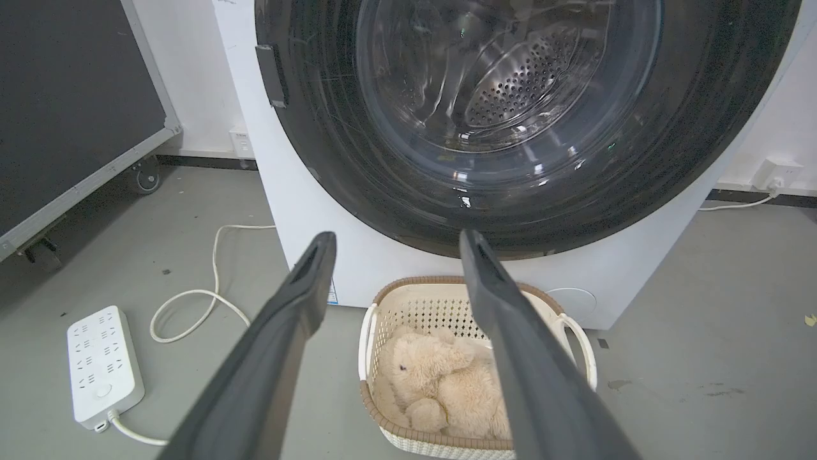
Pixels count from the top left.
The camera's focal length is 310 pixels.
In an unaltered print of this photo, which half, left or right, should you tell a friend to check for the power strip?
Left

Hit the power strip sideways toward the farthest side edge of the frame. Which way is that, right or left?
Right

